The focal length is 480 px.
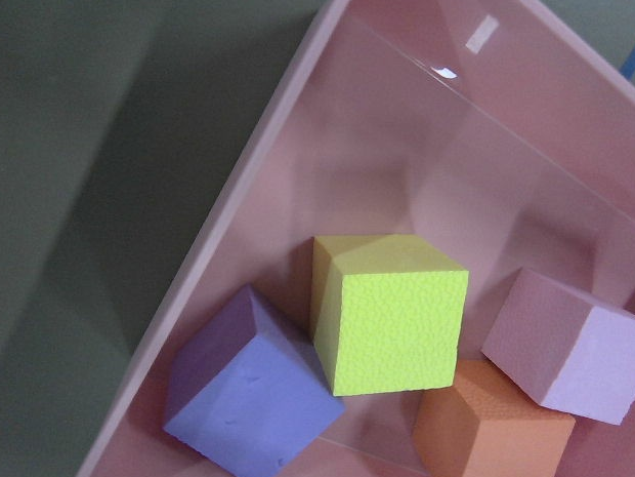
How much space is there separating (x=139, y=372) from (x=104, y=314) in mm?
111

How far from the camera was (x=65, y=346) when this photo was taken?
0.255m

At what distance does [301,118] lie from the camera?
0.245m

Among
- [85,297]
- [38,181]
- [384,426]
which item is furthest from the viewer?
[384,426]

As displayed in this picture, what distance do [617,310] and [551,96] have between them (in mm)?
138

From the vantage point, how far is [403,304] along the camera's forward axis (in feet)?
0.703

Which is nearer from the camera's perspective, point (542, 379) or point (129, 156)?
point (129, 156)

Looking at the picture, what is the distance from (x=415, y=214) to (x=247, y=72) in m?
0.120

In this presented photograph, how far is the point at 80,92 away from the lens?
8.77 inches

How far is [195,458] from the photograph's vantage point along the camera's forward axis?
0.757ft

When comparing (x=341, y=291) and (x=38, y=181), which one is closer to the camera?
(x=341, y=291)

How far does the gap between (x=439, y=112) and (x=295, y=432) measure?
18.1cm

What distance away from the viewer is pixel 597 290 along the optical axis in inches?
12.52

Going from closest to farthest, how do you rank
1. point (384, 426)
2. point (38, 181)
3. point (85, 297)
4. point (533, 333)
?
1. point (38, 181)
2. point (85, 297)
3. point (533, 333)
4. point (384, 426)

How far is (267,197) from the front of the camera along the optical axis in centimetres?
25.3

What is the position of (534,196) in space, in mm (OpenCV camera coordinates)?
(131, -25, 286)

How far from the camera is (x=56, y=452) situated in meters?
0.273

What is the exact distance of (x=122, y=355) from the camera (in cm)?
26.3

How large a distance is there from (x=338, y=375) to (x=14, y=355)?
0.174m

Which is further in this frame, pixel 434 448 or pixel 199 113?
pixel 434 448

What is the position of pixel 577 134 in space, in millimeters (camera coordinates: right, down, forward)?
(125, -50, 228)

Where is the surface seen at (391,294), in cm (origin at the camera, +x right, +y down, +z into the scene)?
(3.3, 2.5, 21.2)

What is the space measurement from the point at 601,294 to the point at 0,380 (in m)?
0.370
